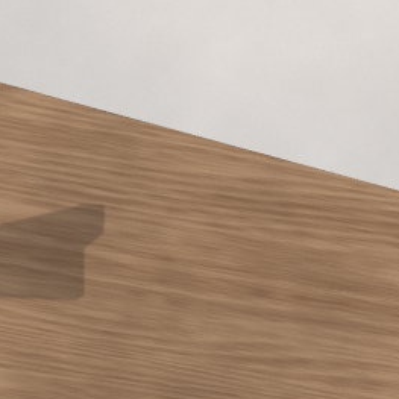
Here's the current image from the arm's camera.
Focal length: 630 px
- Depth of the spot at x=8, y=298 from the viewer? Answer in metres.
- The depth is 0.219 metres.
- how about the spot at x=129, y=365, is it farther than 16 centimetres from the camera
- yes
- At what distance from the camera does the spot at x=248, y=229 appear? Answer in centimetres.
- It's about 22.2 centimetres away.
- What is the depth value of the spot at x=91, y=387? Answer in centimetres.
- I'd say 23.7 centimetres.
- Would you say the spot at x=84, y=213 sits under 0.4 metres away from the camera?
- yes
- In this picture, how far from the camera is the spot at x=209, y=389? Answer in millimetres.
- It's about 243 millimetres away.
